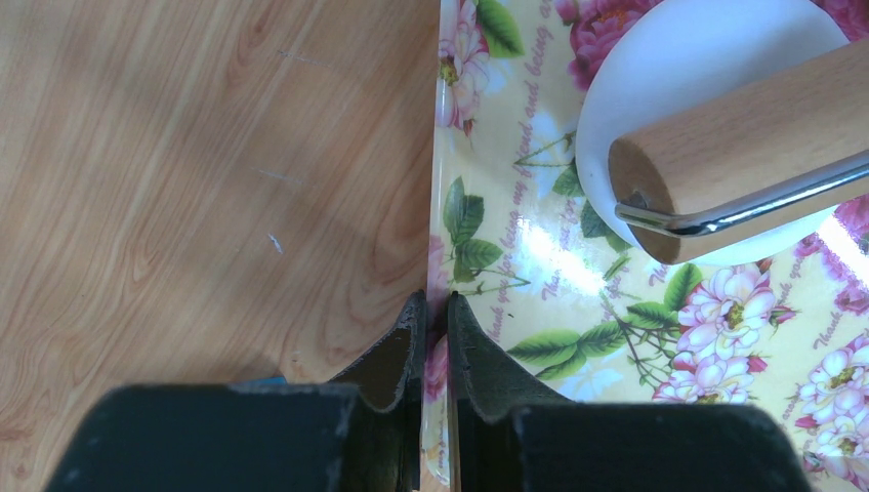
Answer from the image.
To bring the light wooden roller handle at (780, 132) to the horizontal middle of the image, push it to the left.
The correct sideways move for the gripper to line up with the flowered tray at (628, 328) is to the right.
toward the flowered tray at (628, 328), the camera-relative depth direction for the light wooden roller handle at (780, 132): farther
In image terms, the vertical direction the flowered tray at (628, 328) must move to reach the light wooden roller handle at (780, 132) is up.
